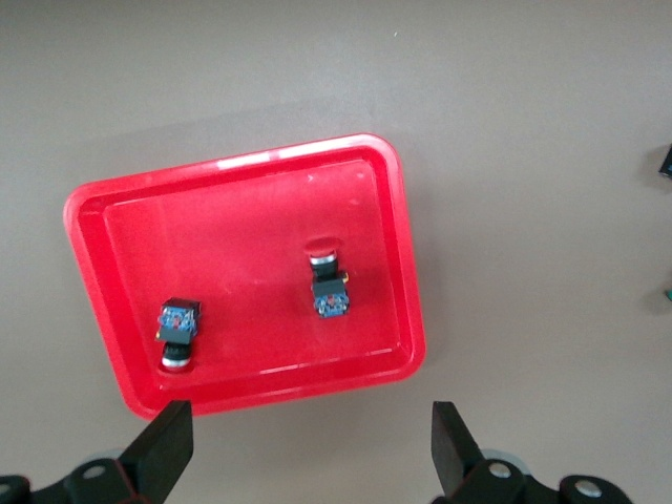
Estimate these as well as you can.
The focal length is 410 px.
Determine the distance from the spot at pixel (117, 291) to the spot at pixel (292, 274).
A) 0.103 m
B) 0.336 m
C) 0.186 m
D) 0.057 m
C) 0.186 m
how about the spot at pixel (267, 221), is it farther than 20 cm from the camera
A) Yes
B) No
A) Yes
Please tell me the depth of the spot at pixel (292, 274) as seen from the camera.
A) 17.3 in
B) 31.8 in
A) 17.3 in
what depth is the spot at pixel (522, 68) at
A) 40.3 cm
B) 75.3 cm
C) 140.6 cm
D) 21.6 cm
A) 40.3 cm
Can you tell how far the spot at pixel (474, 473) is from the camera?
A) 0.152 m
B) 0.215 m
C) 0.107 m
C) 0.107 m
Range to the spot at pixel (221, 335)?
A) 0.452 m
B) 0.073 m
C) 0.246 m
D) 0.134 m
A) 0.452 m
